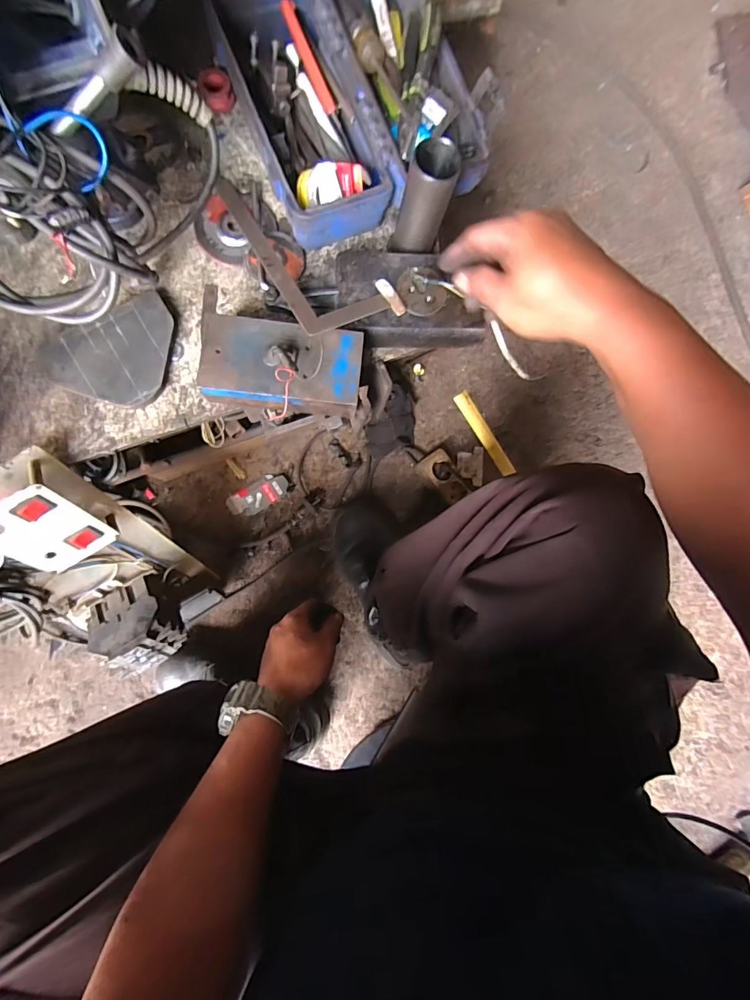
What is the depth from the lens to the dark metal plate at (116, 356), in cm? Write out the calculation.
Opposite edges: (39, 348), (174, 348)
Actual span across the line of sight ~ 14.7 cm
Apparent span = 174 - 39 = 135 px
Focal length ~ 440 px
Depth = focal length * actual span / apparent span = 440 * 14.7 / 135 = 47.9 cm
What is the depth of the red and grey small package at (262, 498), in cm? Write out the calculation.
Opposite edges: (230, 511), (288, 480)
Actual span across the line of sight ~ 11.7 cm
Apparent span = sqrt((288 - 230)**2 + (511 - 480)**2) = 66 px
Depth = focal length * actual span / apparent span = 440 * 11.7 / 66 = 78.0 cm
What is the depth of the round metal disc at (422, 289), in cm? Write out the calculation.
Opposite edges: (422, 266), (422, 318)
Actual span across the line of sight ~ 5.8 cm
Apparent span = 318 - 266 = 52 px
Depth = focal length * actual span / apparent span = 440 * 5.8 / 52 = 49.1 cm
